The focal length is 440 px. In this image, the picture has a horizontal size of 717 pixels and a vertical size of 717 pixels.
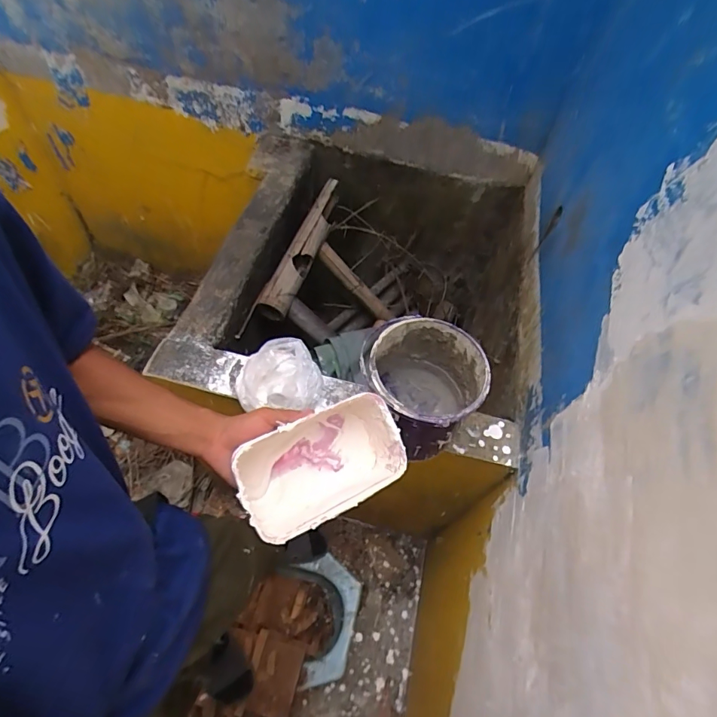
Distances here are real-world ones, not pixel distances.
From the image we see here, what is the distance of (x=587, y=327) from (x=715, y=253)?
25.6cm

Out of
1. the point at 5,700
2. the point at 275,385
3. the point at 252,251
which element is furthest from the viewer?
the point at 252,251

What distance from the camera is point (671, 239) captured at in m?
0.510

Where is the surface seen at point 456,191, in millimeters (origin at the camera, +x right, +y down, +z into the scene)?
(311, -532, 1400)

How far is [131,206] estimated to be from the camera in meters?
1.763

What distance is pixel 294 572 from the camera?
137.3 cm

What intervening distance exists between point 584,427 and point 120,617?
581 mm

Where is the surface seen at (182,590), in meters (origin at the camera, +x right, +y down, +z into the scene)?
(-0.214, 0.282, 0.536)

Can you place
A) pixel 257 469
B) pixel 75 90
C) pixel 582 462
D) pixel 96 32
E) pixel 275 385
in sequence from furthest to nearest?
pixel 75 90 → pixel 96 32 → pixel 275 385 → pixel 582 462 → pixel 257 469

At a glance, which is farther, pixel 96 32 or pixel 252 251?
pixel 96 32

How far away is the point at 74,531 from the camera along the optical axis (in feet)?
1.060

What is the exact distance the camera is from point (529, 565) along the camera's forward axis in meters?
0.659

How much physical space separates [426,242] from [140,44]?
104.1cm

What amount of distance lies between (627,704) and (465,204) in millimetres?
1333

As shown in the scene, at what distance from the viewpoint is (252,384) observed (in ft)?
2.620

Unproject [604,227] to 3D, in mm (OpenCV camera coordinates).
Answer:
(416, -221, 742)

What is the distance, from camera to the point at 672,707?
1.122 feet

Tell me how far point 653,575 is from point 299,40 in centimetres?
129.6

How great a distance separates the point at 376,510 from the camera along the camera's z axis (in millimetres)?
1287

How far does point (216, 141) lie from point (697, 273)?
1.534m

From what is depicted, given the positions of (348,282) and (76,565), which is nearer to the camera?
(76,565)

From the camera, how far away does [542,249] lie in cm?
101.8

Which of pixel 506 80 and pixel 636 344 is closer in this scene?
pixel 636 344
